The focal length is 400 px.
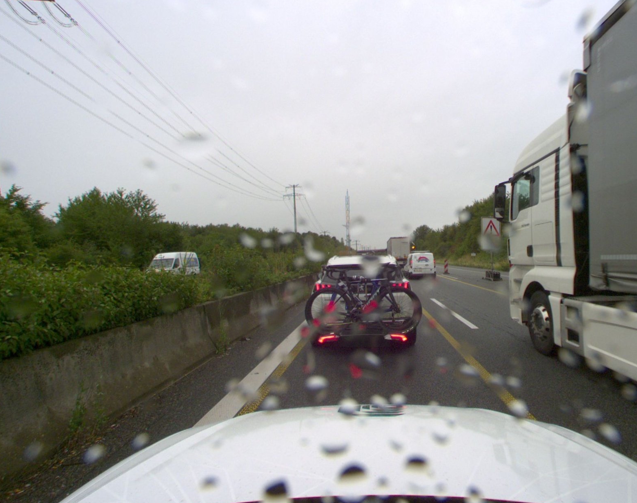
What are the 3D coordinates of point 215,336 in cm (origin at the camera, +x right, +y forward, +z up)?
(-163, 668, -137)

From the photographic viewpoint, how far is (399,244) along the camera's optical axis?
50824mm

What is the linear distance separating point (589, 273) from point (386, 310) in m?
2.70

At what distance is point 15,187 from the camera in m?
39.4

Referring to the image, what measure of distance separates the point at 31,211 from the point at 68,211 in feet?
18.8

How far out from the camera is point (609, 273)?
385 cm

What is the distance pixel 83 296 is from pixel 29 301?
0.70m

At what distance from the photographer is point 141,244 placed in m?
45.0

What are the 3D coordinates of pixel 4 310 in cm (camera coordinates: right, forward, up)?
(-224, 316, -43)

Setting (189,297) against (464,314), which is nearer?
(189,297)

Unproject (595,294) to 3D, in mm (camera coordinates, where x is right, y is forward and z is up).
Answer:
(3644, 4797, -565)

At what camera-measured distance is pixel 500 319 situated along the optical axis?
8850 mm

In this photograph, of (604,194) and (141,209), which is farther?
(141,209)

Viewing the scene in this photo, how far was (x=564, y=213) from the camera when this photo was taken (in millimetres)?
4871

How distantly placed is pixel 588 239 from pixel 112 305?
215 inches

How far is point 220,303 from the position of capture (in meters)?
7.03

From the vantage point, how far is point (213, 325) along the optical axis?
6946mm

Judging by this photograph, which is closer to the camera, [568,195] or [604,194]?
[604,194]

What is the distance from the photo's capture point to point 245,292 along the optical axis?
8944 mm

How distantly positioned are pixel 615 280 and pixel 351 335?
321cm

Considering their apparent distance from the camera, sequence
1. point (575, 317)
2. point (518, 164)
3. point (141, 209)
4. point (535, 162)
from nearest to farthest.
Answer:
1. point (575, 317)
2. point (535, 162)
3. point (518, 164)
4. point (141, 209)

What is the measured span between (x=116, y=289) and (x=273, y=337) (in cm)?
359

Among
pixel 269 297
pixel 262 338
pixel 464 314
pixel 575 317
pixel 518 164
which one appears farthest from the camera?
pixel 269 297
